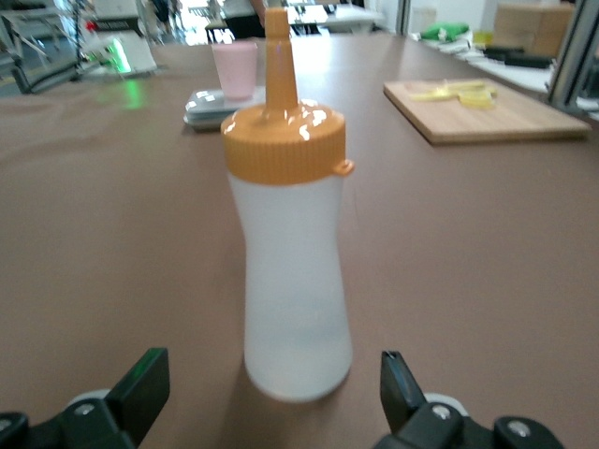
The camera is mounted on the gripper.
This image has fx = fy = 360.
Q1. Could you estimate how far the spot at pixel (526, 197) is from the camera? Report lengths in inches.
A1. 15.9 inches

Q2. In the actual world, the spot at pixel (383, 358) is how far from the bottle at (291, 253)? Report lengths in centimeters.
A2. 5.9 centimeters

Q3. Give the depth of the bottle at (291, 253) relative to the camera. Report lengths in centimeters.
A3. 16.5 centimeters

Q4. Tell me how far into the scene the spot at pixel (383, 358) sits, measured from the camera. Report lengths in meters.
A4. 0.140 meters

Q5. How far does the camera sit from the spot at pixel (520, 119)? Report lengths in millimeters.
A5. 579 millimeters

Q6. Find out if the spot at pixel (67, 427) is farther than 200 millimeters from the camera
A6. no

